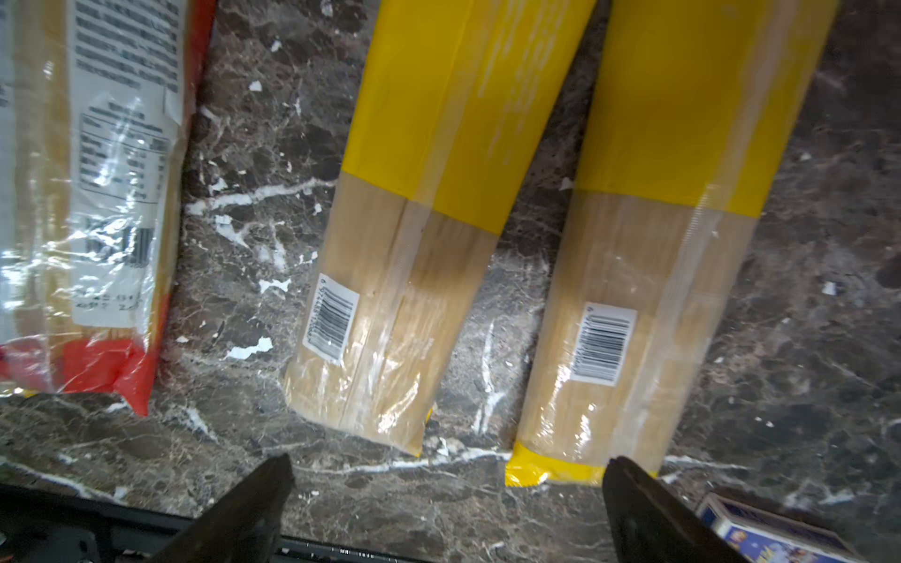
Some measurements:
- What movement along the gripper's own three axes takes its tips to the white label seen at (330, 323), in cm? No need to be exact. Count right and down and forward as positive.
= (-6, 0, 7)
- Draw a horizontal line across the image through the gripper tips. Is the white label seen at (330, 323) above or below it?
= above
